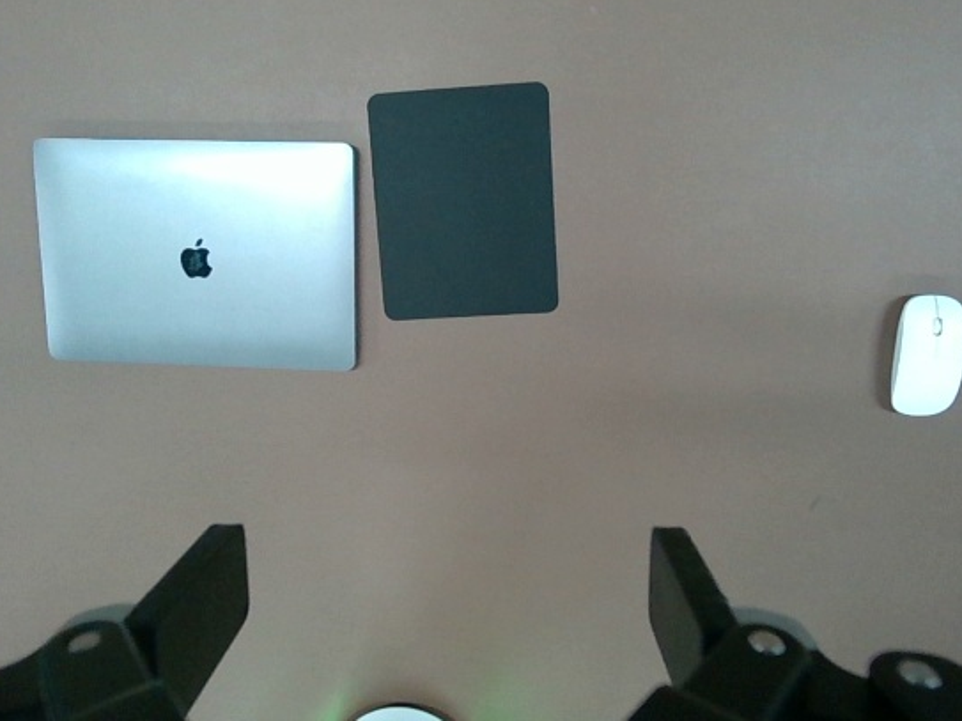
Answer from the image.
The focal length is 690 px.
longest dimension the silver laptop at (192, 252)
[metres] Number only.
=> 0.305
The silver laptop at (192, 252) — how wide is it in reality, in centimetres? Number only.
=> 20.9
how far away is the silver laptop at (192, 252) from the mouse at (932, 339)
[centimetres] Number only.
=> 67.9
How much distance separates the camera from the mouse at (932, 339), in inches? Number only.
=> 23.9
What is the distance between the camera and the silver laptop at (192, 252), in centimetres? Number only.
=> 64.2
